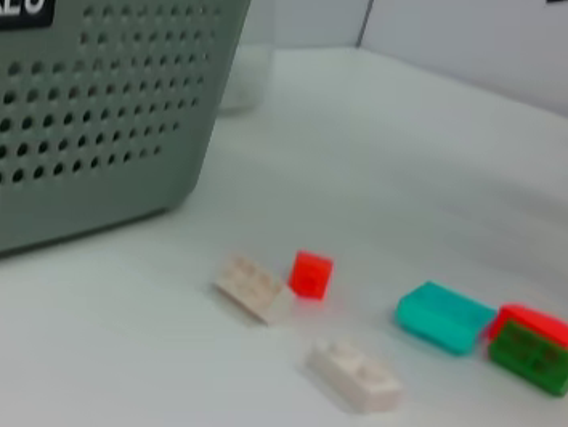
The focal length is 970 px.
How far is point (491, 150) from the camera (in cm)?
71.8
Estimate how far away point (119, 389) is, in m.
0.312
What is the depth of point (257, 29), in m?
0.647
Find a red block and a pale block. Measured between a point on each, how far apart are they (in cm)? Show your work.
Red block: pixel (312, 270), depth ≈ 40.4 cm
Pale block: pixel (353, 374), depth ≈ 33.4 cm
Gap across the image ≈ 3.0 cm
Depth gap = 40.4 - 33.4 = 7.0 cm
Total distance = √(gap across the image² + depth gap²) = √(3.0² + 7.0²) = 7.6 cm
